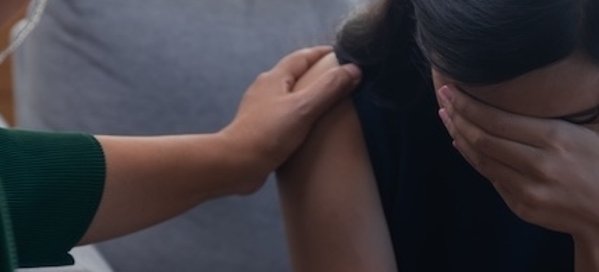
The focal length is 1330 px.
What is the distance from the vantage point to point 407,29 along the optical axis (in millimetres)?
1334

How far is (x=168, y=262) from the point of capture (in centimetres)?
171

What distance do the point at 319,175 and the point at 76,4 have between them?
57 cm

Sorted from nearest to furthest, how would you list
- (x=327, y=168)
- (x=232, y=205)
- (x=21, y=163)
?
(x=21, y=163), (x=327, y=168), (x=232, y=205)

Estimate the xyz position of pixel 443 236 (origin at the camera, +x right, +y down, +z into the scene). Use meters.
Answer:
(0.15, 0.10, 1.38)

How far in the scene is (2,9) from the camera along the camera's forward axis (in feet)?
2.57

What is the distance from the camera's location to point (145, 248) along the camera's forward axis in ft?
5.62

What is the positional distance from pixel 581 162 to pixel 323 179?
0.27m

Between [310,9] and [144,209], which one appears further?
[310,9]

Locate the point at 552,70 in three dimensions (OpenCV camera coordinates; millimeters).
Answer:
(211, -55, 1133)

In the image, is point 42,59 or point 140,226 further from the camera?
point 42,59

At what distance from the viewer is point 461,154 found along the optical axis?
1319 millimetres

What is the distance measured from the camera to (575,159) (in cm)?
115

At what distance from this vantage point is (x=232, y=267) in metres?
1.71

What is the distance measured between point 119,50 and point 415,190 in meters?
0.53

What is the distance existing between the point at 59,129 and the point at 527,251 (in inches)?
26.9

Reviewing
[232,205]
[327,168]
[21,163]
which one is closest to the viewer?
[21,163]

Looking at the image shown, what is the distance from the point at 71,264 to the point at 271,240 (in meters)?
0.58

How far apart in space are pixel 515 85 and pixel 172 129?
664 mm

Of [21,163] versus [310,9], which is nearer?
[21,163]

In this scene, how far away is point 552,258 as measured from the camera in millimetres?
1367

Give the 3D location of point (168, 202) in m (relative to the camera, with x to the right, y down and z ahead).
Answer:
(-0.12, 0.06, 1.26)

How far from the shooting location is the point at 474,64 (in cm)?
113
